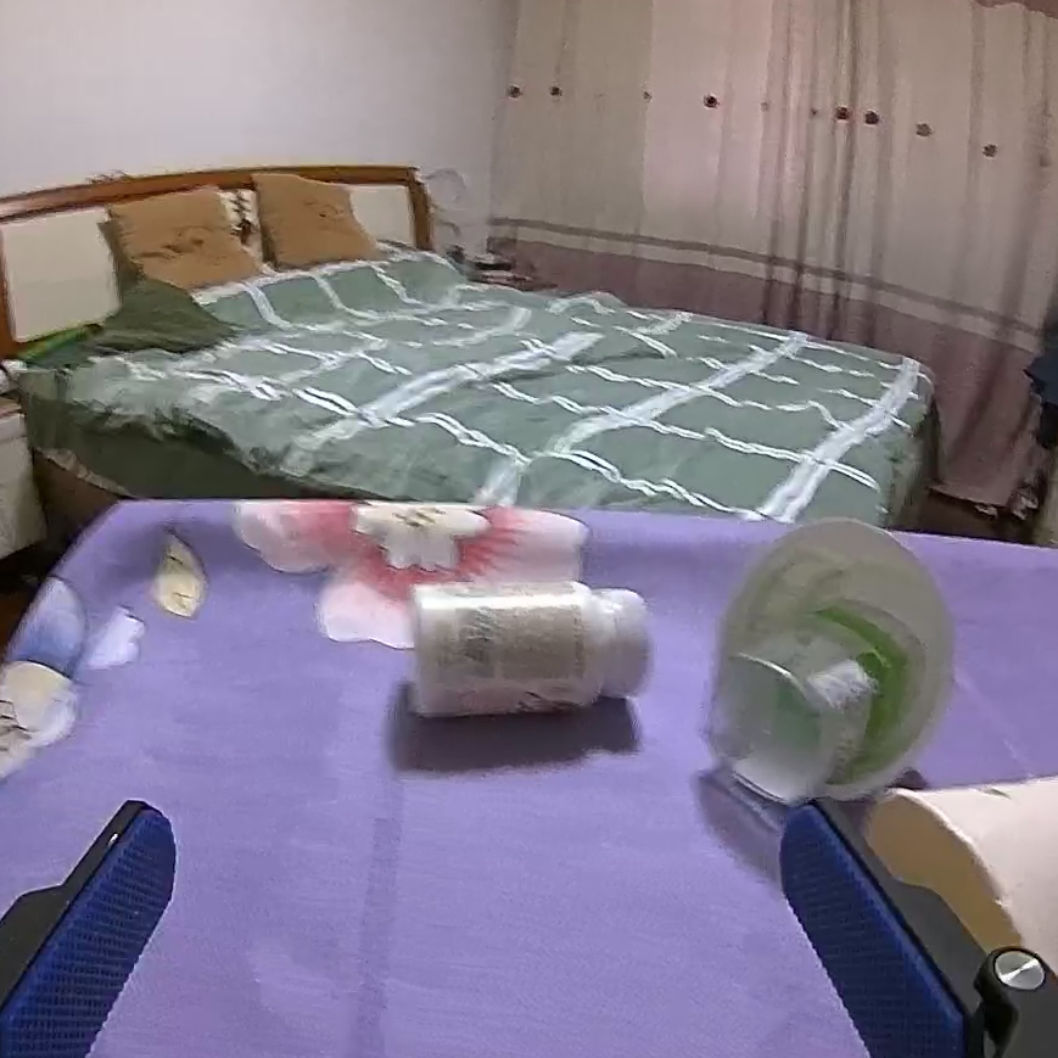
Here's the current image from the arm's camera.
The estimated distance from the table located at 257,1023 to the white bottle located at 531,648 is 15 cm.
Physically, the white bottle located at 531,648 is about 8 cm in length.
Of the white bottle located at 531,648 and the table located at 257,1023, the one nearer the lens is the table.
